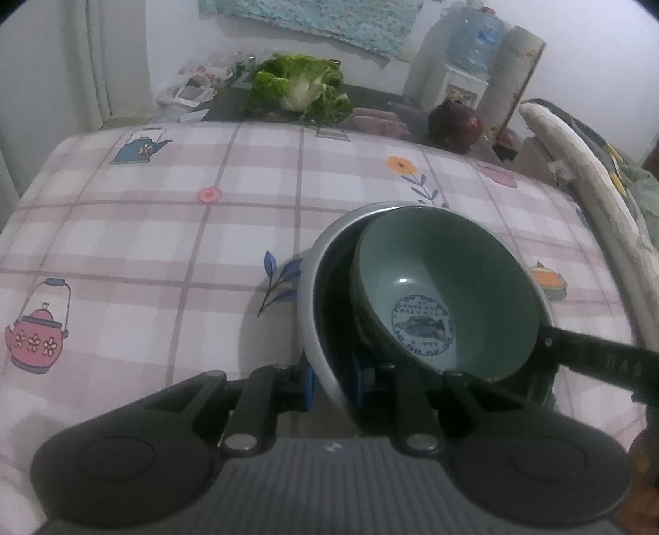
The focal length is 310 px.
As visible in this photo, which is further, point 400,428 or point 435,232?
point 435,232

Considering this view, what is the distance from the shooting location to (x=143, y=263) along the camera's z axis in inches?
7.48

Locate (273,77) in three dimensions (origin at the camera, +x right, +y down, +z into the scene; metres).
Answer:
(-0.088, -0.306, 0.385)

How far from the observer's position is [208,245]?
0.209m

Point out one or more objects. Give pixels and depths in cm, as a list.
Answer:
- green bowl (449,284): 20.4 cm
- bench (164,230): 20.9 cm
- metal bowl (313,288): 14.4 cm

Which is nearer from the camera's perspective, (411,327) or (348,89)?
(411,327)

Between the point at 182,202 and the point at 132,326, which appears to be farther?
the point at 182,202

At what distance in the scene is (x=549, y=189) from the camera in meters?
0.390

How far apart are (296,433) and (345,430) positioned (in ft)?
0.089

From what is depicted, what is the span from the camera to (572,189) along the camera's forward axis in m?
0.435

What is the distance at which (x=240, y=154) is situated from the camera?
276 millimetres

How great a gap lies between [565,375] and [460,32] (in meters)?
1.775

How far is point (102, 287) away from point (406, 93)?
2.014 m

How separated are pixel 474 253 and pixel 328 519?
0.195 meters

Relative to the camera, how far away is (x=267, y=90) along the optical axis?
38.8cm

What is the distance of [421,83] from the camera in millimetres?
1569

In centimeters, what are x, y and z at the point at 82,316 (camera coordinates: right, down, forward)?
(-17.0, 2.5, 15.7)

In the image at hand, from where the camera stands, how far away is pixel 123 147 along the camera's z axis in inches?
10.26
